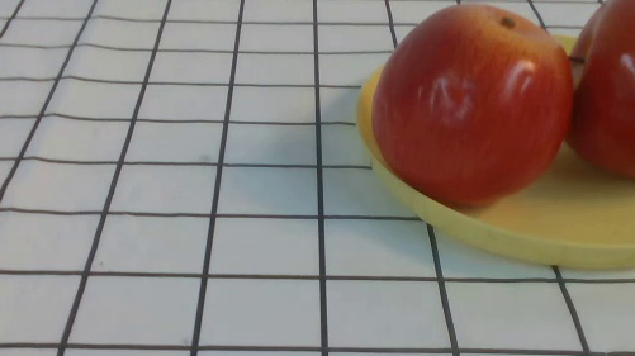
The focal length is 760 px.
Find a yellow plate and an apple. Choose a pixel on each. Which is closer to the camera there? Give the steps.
Yellow plate: at (586, 219), depth ≈ 33.8 cm
Apple: at (473, 96), depth ≈ 29.4 cm
Compare the depths: 29.4 < 33.8
Answer: apple
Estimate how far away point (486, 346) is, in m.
0.286
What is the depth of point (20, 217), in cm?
34.3
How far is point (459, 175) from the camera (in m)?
0.311
